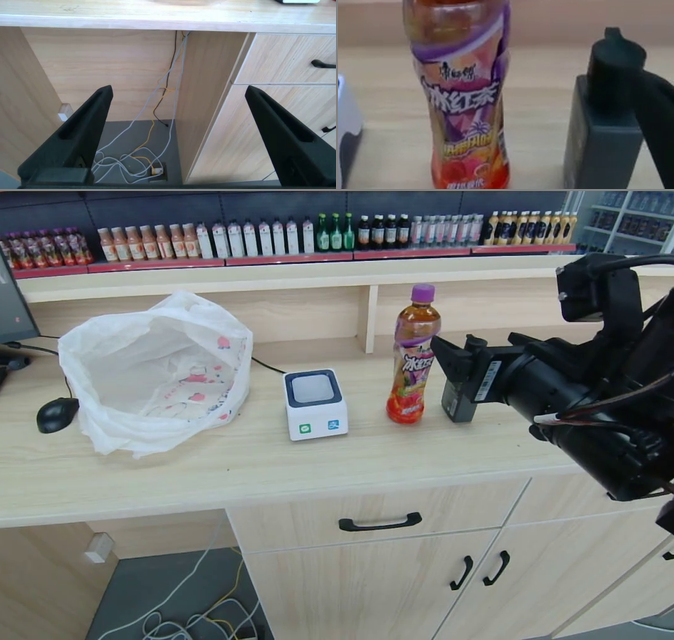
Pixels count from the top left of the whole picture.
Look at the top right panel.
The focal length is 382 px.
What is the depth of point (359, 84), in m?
0.471
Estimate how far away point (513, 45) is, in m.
0.501
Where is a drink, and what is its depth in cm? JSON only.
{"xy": [460, 64], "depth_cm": 21.1}
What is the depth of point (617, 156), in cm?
23.4
